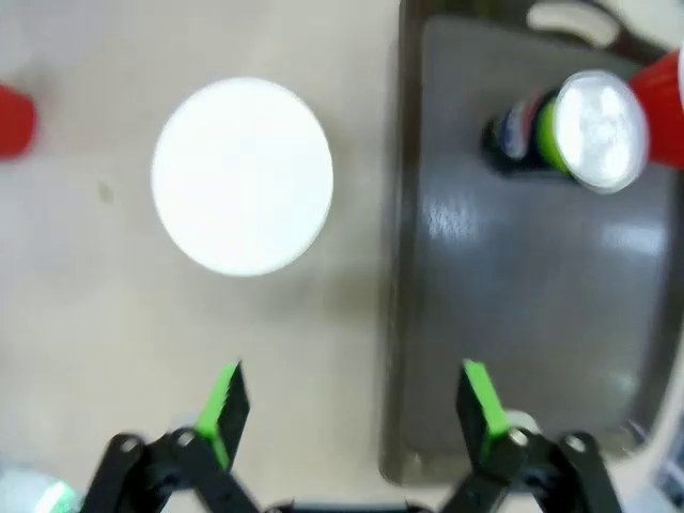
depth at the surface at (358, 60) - 25.1 cm
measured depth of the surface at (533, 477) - 8.2 cm
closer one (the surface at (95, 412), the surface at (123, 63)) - the surface at (123, 63)
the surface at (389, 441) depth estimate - 28.7 cm
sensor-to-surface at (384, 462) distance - 28.3 cm
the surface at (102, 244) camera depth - 28.5 cm
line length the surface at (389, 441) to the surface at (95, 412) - 29.7 cm
